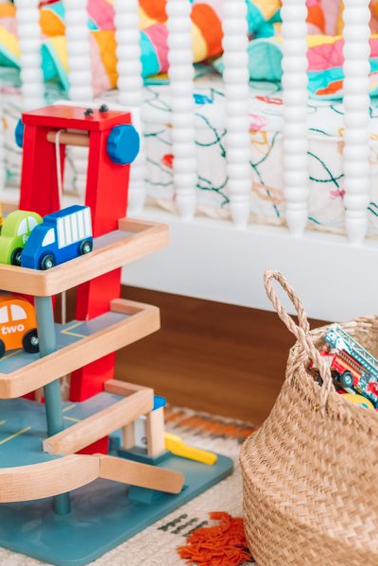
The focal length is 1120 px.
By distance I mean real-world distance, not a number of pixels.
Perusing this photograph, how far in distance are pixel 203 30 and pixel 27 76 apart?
29 cm

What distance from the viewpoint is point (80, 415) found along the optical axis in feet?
4.40

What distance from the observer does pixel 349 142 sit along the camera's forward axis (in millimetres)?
1339

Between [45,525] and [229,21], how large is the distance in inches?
25.7

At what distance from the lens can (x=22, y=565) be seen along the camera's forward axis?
1.26m

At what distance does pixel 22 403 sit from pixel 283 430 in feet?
1.27

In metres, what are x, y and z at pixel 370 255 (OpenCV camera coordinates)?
(0.22, -0.03, 1.39)

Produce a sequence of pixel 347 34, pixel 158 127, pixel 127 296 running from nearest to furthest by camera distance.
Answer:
pixel 347 34, pixel 158 127, pixel 127 296

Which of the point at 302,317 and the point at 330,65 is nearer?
the point at 302,317

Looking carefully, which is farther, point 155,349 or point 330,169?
point 155,349

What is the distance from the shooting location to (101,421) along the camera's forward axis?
4.30ft

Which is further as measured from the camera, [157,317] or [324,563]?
[157,317]

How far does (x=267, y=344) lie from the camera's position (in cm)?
171

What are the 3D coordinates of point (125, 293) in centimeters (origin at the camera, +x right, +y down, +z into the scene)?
(-11, 2, 188)

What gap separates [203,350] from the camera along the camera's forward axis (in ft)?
5.72

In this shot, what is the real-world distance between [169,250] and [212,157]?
0.48 feet

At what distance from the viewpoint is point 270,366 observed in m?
1.68

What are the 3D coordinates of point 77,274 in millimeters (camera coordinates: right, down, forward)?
(-125, -9, 1248)

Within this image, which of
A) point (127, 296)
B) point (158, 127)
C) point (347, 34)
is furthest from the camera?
point (127, 296)

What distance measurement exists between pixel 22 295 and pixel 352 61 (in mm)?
523

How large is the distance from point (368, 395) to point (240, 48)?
1.49ft

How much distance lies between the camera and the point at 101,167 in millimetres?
1336

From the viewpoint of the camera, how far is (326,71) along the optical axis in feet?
5.39
